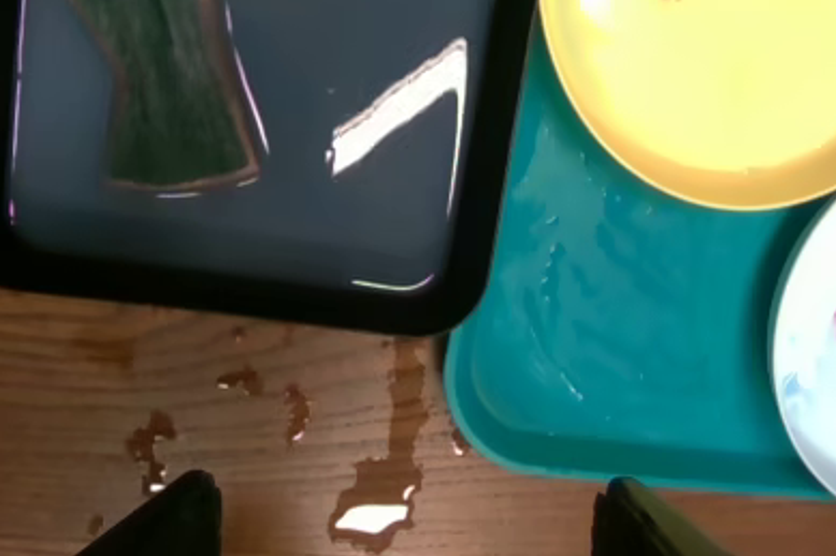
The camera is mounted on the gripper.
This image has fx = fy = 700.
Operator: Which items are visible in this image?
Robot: Two trays, a yellow dish, a white dish, a dark green item, a wooden surface, liquid spills and gripper tips
Operator: Along the approach direction, how far is the spot near (x=162, y=56) past the fingertips?
Robot: I'd say 17.1 cm.
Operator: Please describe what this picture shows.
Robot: A black-rimmed tray holding a dark green item sits beside a teal tray with yellow and white round dishes over it, on a wooden surface with spilled liquid, with dark gripper tips at the bottom edge.
Operator: Alignment to the spot near (x=162, y=56), two components please: lateral and vertical.
Robot: The offset is 8.4 cm to the left and 3.1 cm up.
Operator: Report fingertip-to-dark tray near (x=364, y=3) range.
Robot: My estimate: 21.5 cm.
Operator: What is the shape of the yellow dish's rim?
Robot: Round and curved
